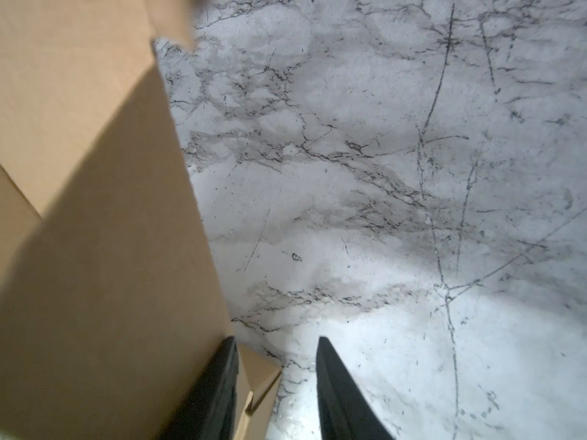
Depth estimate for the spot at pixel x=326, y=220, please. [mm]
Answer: Approx. 194 mm
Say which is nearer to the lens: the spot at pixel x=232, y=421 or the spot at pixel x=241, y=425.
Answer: The spot at pixel x=232, y=421
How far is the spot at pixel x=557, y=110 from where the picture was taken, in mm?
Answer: Approx. 158 mm
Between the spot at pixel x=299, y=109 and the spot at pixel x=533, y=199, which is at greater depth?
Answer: The spot at pixel x=299, y=109
